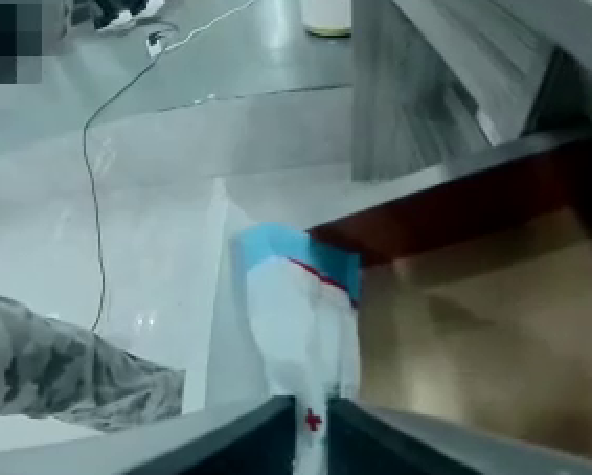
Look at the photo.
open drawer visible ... true
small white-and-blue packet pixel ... (296, 312)
